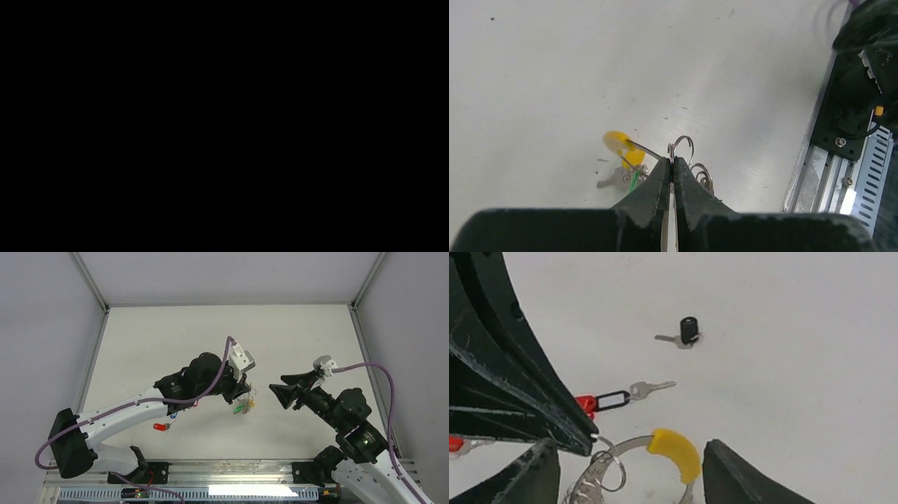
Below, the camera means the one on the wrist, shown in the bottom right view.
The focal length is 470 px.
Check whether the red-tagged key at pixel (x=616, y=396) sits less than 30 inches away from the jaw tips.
Yes.
